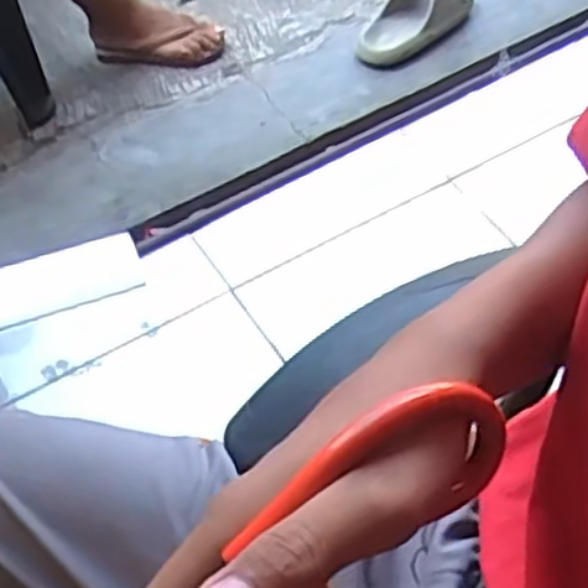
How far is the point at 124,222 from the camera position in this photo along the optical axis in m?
1.37

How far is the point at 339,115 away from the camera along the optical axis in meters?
1.46

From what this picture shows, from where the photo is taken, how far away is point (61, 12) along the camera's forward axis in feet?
5.72

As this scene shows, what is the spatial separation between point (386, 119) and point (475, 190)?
19.0 cm

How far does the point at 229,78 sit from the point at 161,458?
109.1cm

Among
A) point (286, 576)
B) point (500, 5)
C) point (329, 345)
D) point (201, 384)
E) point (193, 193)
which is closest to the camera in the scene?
point (286, 576)

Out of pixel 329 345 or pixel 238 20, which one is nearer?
pixel 329 345

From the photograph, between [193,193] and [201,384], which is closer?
[201,384]

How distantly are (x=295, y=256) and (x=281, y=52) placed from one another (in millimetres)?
461

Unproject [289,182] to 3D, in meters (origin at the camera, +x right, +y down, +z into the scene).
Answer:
(-0.007, -0.172, 1.391)

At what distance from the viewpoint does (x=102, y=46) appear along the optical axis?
5.236 feet

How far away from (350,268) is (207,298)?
22.7cm

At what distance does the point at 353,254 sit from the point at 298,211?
107mm

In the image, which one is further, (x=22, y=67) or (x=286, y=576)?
(x=22, y=67)

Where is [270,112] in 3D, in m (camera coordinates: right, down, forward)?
(-0.038, -0.299, 1.480)

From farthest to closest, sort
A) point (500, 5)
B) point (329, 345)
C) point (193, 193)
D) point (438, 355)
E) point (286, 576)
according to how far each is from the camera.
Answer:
point (500, 5)
point (193, 193)
point (329, 345)
point (438, 355)
point (286, 576)

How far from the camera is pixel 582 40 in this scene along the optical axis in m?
1.52

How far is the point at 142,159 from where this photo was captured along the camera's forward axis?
4.749 feet

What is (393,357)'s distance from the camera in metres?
0.30

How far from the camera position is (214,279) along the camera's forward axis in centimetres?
127.3

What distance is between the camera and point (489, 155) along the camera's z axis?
54.89 inches

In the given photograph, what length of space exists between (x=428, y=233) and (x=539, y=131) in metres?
0.24

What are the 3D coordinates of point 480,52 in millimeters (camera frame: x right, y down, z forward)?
(320, -411, 1528)
